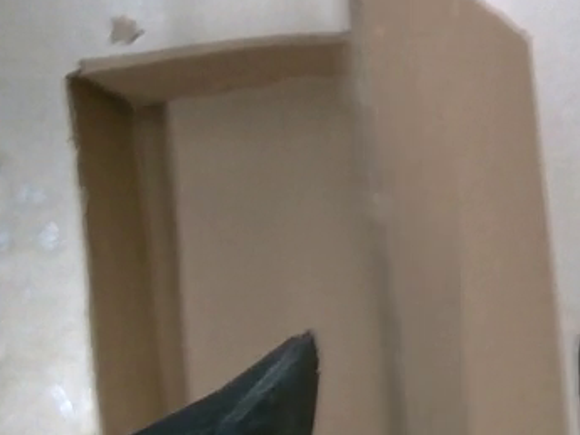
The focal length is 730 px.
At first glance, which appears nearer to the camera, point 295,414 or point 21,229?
point 295,414

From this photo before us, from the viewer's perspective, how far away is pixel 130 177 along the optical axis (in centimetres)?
39.3

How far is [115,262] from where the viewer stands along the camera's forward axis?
37.7 centimetres

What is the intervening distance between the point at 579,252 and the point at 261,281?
0.542 feet

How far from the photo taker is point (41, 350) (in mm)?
410

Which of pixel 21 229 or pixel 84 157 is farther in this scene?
pixel 21 229

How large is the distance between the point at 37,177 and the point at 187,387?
0.131m

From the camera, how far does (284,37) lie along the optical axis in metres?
0.379

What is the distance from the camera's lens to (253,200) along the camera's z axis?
1.272 ft

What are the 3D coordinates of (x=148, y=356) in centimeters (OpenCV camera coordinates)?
(-6.7, 6.9, 39.1)

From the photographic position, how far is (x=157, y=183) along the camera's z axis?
39.5 cm

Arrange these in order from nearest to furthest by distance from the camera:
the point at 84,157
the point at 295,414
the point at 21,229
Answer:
the point at 295,414 < the point at 84,157 < the point at 21,229

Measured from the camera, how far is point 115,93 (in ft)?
1.277

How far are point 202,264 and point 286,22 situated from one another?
0.131 meters

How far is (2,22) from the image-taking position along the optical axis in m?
0.404

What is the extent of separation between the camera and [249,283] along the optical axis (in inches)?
15.37

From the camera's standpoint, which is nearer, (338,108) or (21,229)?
(338,108)

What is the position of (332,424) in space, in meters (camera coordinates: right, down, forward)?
(0.023, 0.107, 0.387)

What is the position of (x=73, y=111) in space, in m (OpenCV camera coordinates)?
(-0.101, -0.051, 0.381)

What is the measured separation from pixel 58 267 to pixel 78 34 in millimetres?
119

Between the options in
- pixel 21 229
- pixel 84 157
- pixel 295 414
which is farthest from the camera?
pixel 21 229

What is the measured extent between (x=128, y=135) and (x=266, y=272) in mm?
98

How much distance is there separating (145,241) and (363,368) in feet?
0.422
